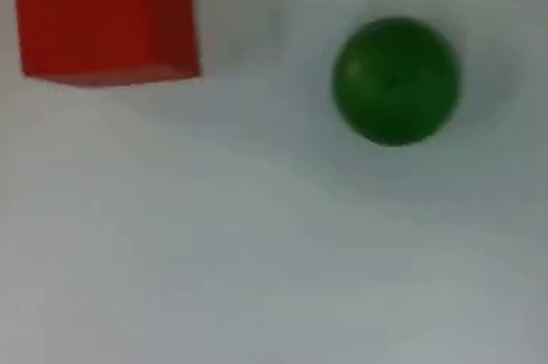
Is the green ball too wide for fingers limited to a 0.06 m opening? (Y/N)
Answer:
N.
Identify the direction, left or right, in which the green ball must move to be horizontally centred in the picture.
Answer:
Left.
